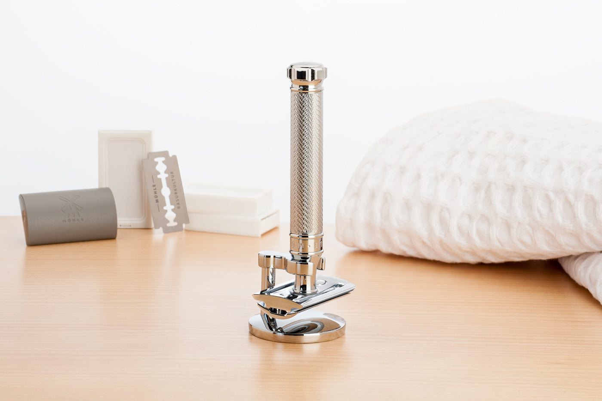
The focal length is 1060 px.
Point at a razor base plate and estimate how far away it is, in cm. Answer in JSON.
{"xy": [299, 327], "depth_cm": 47.6}
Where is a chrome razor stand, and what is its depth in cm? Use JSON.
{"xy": [304, 233], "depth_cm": 46.9}
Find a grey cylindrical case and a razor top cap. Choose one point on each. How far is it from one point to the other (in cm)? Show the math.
Grey cylindrical case: pixel (68, 216), depth ≈ 62.1 cm
Razor top cap: pixel (306, 71), depth ≈ 45.3 cm
Offset across the image ≈ 15.4 cm
Depth offset = 62.1 − 45.3 = 16.8 cm
Distance = √(offset across the image² + depth offset²) = √(15.4² + 16.8²) = 22.8 cm
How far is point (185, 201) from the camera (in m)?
0.67
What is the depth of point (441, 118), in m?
0.61
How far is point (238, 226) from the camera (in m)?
0.66
